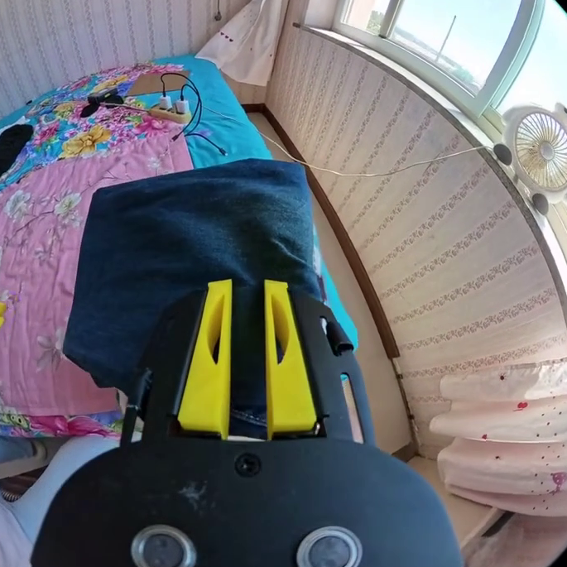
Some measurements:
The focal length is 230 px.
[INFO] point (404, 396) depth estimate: 124 centimeters.
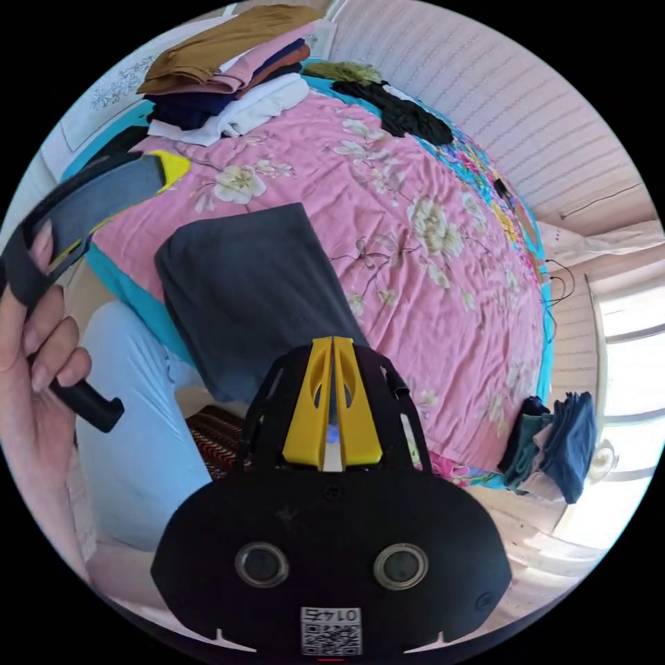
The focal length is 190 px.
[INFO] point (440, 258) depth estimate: 36 centimeters.
